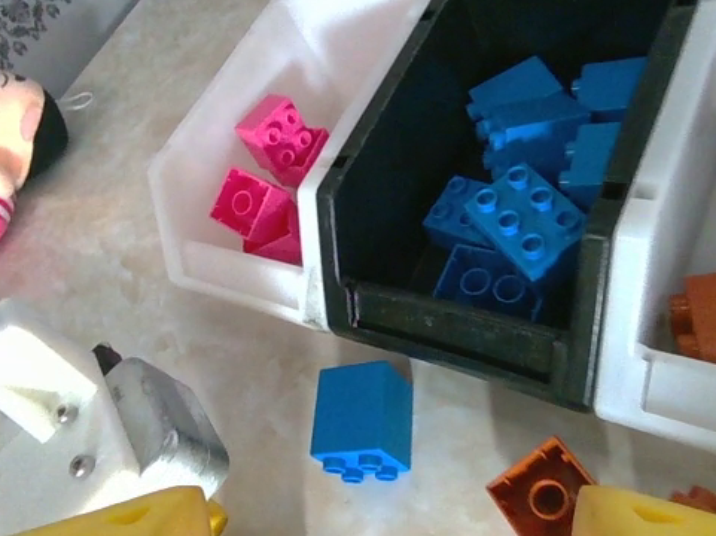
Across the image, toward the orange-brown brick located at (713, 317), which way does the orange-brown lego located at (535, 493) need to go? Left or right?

right

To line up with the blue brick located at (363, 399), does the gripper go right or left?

left

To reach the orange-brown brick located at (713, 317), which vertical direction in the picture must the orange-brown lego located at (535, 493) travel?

up

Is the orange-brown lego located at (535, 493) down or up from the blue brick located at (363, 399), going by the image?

down

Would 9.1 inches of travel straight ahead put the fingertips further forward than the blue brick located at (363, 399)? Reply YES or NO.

YES

